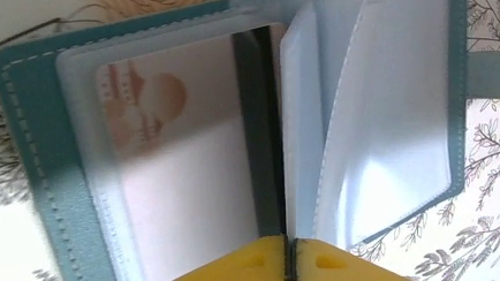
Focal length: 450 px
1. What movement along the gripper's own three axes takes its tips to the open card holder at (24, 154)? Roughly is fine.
6 centimeters to the left, 2 centimeters up and 2 centimeters forward
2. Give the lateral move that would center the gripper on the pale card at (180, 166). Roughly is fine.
3 centimeters to the left
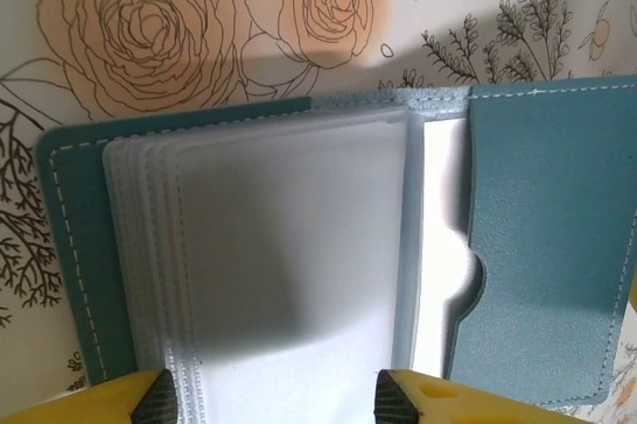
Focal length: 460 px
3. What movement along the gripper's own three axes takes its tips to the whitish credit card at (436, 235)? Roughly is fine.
5 centimeters to the right, 1 centimeter up and 4 centimeters forward
